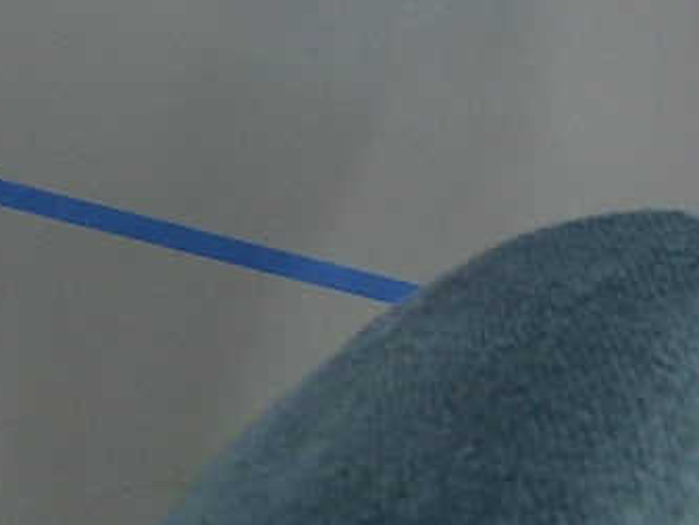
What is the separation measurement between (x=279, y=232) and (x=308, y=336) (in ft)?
0.145

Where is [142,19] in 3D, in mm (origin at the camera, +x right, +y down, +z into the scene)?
(-86, -101, 393)

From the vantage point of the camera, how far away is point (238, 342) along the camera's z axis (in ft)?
1.294

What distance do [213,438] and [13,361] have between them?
8.5 centimetres

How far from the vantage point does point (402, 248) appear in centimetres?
39.9

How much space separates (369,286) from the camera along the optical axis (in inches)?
15.66

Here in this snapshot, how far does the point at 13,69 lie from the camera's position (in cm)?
39.0

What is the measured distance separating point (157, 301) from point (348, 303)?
7.8 cm

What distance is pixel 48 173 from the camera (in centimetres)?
39.0

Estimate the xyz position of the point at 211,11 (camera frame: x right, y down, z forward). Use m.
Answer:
(-0.058, -0.105, 0.395)

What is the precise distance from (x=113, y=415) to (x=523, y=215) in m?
0.185

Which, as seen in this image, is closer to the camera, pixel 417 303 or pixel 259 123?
pixel 417 303

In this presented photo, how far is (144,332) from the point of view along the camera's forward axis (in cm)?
39.2

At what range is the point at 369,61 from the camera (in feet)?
1.309

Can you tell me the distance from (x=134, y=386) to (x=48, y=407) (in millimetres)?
34

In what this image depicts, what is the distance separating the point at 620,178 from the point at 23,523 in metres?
0.279

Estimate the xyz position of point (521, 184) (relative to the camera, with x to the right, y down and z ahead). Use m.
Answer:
(0.072, -0.033, 0.402)

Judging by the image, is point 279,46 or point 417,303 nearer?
point 417,303

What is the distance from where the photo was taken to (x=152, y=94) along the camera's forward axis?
0.393 meters

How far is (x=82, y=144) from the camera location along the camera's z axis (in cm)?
39.1
